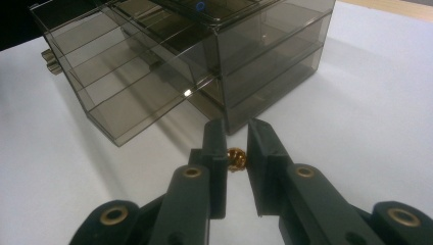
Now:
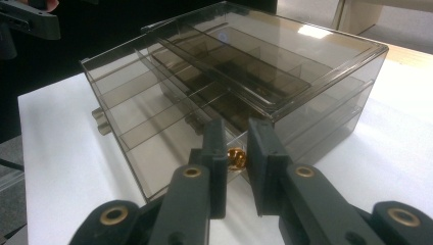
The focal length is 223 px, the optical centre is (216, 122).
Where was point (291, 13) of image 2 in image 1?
out of view
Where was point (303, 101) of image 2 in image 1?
[249, 17]
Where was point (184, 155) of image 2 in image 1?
[150, 103]
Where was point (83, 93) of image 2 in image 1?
hidden
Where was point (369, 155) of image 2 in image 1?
[330, 91]
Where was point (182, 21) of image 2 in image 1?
out of view
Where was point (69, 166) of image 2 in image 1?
[34, 121]
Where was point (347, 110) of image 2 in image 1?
[305, 42]
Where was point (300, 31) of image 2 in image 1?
out of view
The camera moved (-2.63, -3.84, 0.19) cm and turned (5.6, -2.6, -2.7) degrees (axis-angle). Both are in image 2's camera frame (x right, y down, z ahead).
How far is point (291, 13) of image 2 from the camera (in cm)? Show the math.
Match in image 1: out of view, so can't triangulate
Depth by eye ≈ 189.9 cm
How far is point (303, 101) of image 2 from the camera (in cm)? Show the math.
Match in image 1: (249, 17)
Lens distortion: small
Corrected for the turn = (249, 17) rotated by (-5.6, 2.6, 2.7) degrees = (262, 44)
Shift in y = 44 - 101 = -57 px
Pixels from centre = 44 - 122 = -78 px
Depth = (focal length · move down - pixels from centre · move ahead) / shift = (223 · (-3.84) - (-78) · 0.19) / (-57) = (-856.32 - (-14.82)) / (-57) = -841.5 / (-57) = 14.8 cm
